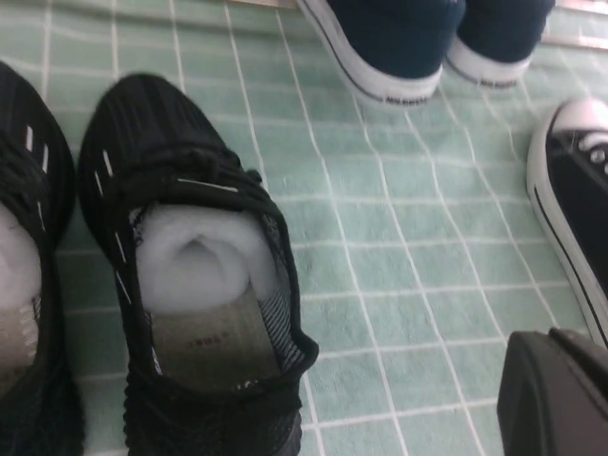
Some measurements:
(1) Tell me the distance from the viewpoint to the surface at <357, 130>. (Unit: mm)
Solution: 467 mm
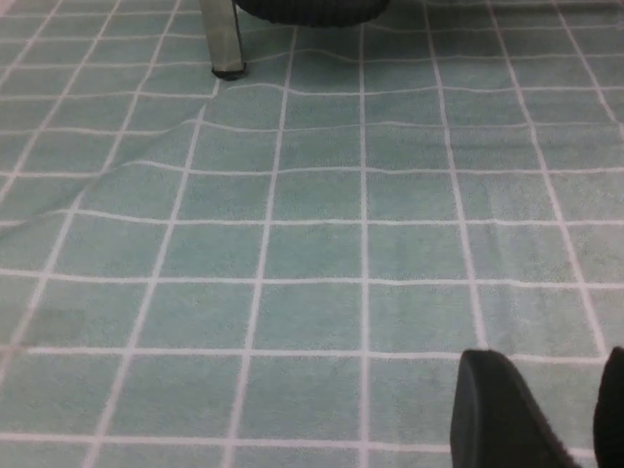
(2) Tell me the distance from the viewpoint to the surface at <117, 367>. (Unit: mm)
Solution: 255 mm
